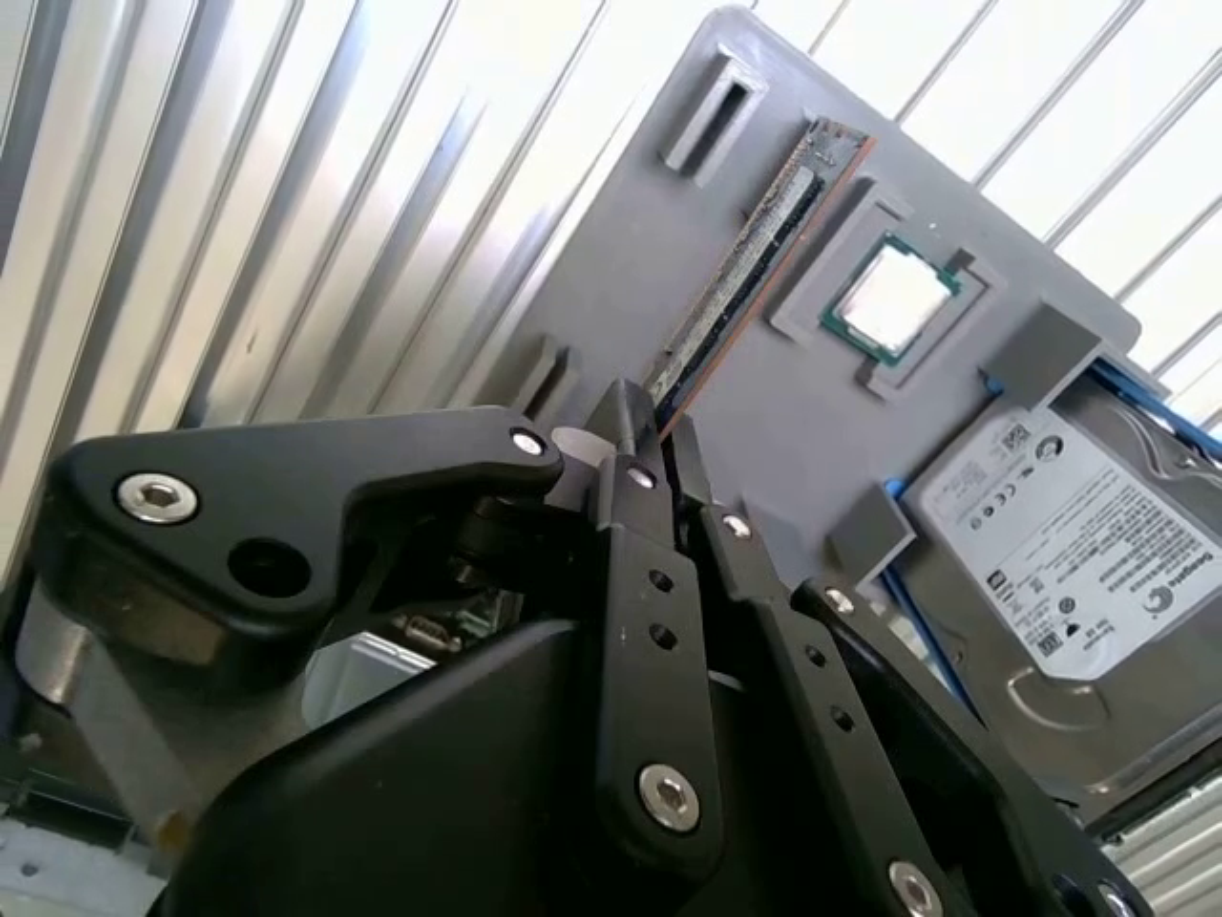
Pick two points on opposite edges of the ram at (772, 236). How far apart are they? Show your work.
Physical span ~ 6.1 cm
Endpoints: (657, 409), (846, 127)
Span in pixels = sqrt((846 - 657)**2 + (409 - 127)**2) = 339 px
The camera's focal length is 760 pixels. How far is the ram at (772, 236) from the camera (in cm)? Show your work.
Distance from the camera = focal length * physical span / span in pixels = 760 * 6.1 / 339 = 13.7 cm
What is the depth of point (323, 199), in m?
0.263
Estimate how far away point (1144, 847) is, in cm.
46.7
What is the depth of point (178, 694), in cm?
6.3
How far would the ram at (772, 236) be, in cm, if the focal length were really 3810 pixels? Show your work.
Distance from the camera = focal length * physical span / span in pixels = 3810 * 6.1 / 339 = 68.6 cm
